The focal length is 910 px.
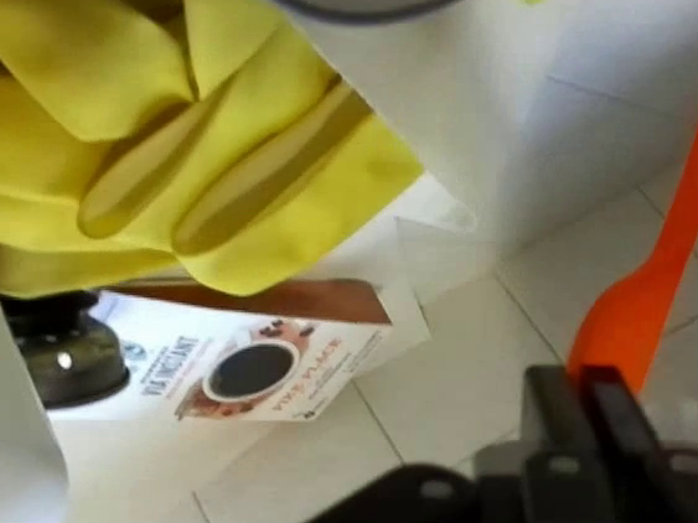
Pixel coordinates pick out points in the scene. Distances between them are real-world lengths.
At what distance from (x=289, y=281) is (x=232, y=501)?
14.2 centimetres

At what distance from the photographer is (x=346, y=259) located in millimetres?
451

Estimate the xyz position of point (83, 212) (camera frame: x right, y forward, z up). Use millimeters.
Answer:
(-74, 262, 13)

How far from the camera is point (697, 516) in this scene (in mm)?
109

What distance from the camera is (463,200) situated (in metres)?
0.355

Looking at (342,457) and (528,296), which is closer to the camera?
(342,457)

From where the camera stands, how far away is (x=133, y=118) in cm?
25.0

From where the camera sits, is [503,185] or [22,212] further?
[503,185]

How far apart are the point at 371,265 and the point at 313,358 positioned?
5.7 cm

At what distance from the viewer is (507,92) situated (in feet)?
1.226

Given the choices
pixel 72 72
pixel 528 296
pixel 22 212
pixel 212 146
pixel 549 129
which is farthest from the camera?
pixel 528 296

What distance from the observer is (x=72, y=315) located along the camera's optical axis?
322 mm

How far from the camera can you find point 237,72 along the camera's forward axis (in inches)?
10.20

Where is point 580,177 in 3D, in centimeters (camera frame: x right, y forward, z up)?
(13.2, 51.4, 4.7)

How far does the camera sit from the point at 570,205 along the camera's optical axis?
21.08 inches

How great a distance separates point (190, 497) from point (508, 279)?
0.734 feet

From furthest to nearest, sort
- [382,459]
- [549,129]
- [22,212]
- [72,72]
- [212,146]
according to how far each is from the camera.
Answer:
[382,459]
[549,129]
[212,146]
[22,212]
[72,72]

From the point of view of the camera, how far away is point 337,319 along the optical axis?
0.440 m

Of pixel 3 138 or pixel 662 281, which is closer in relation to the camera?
pixel 662 281

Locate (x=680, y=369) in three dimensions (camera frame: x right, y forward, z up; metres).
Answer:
(0.190, 0.507, -0.062)

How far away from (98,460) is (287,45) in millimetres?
263

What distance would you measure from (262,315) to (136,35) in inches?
7.77

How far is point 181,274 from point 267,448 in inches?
6.15
